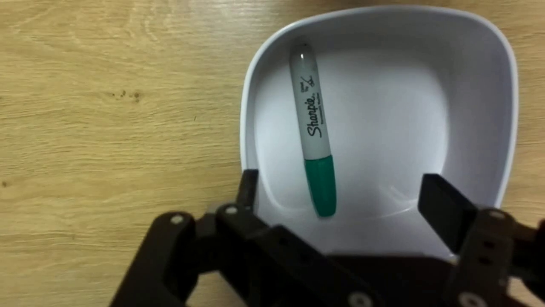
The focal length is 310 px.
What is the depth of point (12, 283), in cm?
28.4
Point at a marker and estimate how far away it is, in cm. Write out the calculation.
Position in the image: (303, 66)
Opposite edges: (300, 44), (326, 216)
Apparent span = √((326 − 300)² + (216 − 44)²) = 174 px
Actual span ≈ 14.7 cm
Depth = focal length × actual span ÷ apparent span = 310 × 14.7 ÷ 174 = 26.2 cm
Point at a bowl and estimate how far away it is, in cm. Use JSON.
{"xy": [417, 64], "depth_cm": 25.0}
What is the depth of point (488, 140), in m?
0.224
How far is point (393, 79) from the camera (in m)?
0.254
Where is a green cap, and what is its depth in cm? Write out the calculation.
Position in the image: (318, 167)
Opposite edges: (309, 189), (335, 184)
Apparent span = √((335 − 309)² + (189 − 184)²) = 26 px
Actual span ≈ 2.2 cm
Depth = focal length × actual span ÷ apparent span = 310 × 2.2 ÷ 26 = 26.2 cm
